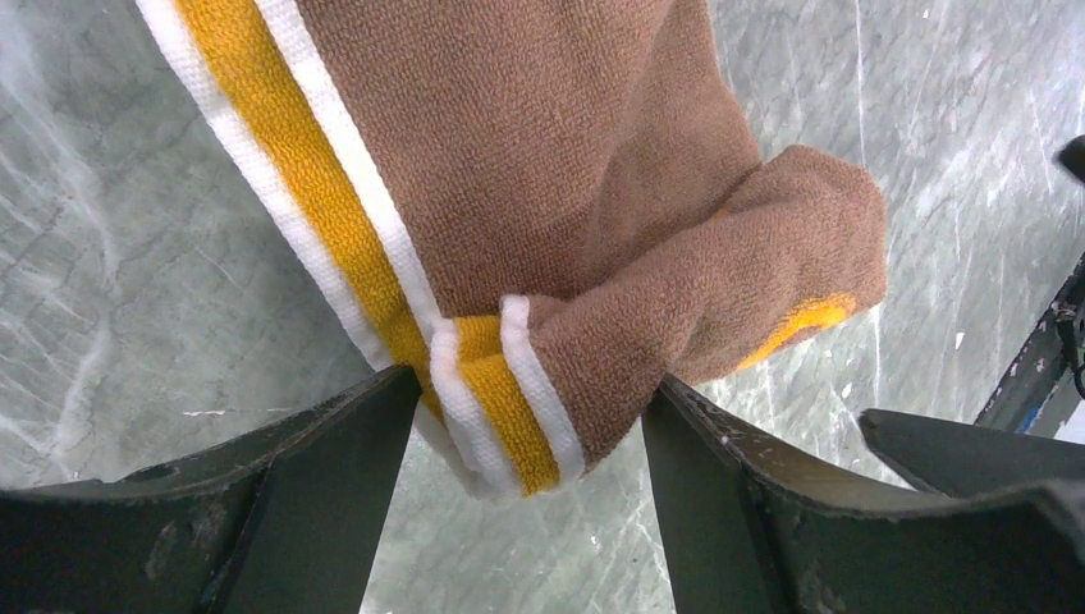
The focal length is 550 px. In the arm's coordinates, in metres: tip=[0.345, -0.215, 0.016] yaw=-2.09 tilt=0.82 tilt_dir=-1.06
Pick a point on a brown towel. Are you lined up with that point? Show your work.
Brown towel: at (559, 246)
Going straight down, the gripper lands at: (518, 375)
Error right in the image ~ 0.010 m
Error up in the image ~ 0.035 m
Image right, in the arm's axes = (cos(yaw), sin(yaw)) = (cos(-2.09), sin(-2.09)) = (-0.496, -0.868)
Image up, in the arm's axes = (-sin(yaw), cos(yaw)) = (0.868, -0.496)
Move = error right * image right + error up * image up = 0.010 * (-0.496, -0.868) + 0.035 * (0.868, -0.496) = (0.025, -0.026) m
Goal = tip + move = (0.345, -0.215) + (0.025, -0.026) = (0.370, -0.241) m
Length of the move = sqrt(0.025**2 + (-0.026)**2) = 0.036 m
Lined up (within 0.02 m)? 0.036 >= 0.02, so no
